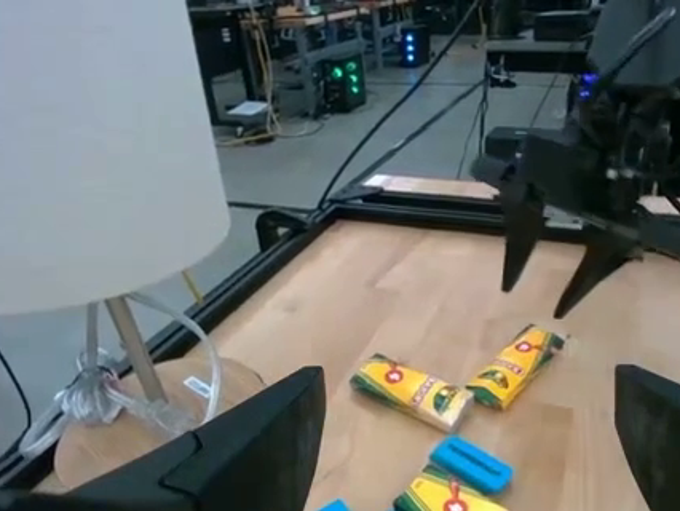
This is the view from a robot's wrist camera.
* **the yellow crayon box near (503, 377) horizontal side vs hand:** right
* **gripper advance to level with the yellow crayon box near (503, 377):** 0.26 m
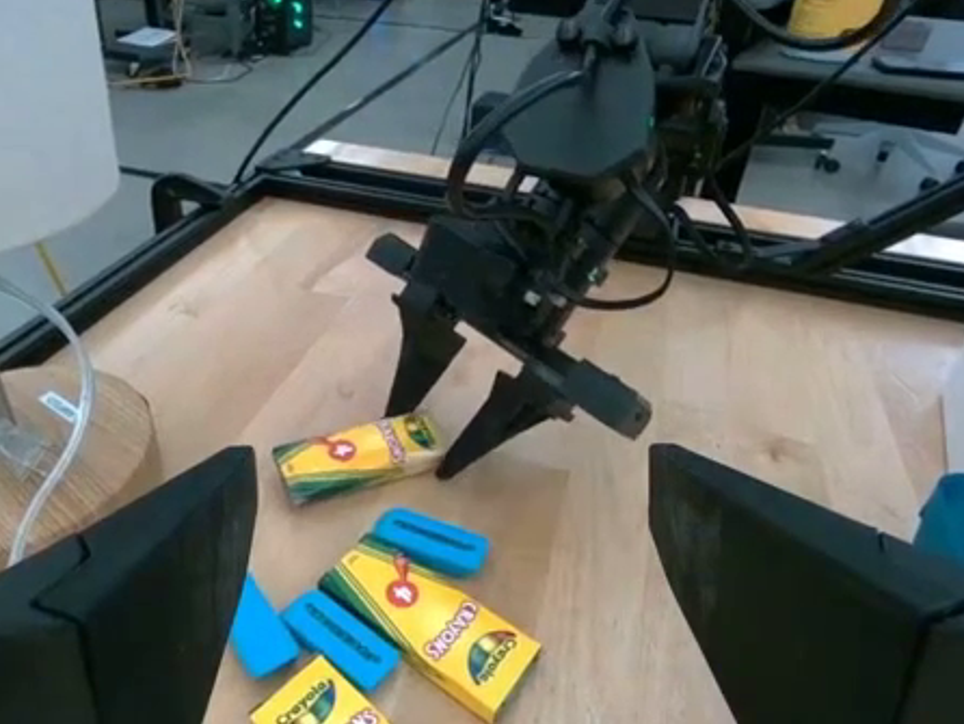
* **the yellow crayon box near (470, 651) horizontal side vs hand:** right
* **gripper advance to level with the yellow crayon box near (470, 651):** 0.14 m
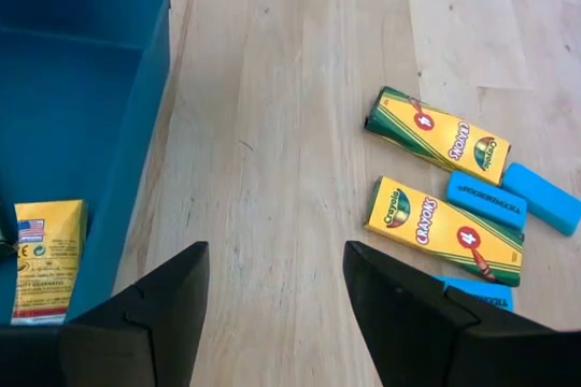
* **the yellow crayon box near (411, 218) horizontal side vs hand:** right
* **gripper advance to level with the blue eraser near (555, 205):** 0.12 m
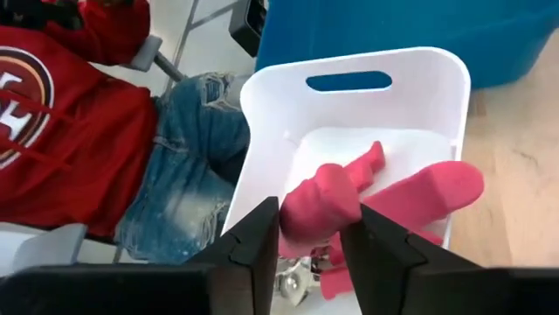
* **the blue barrel near (495, 31) horizontal side vs hand:** right
* **gripper advance to level with the blue barrel near (495, 31):** 0.05 m
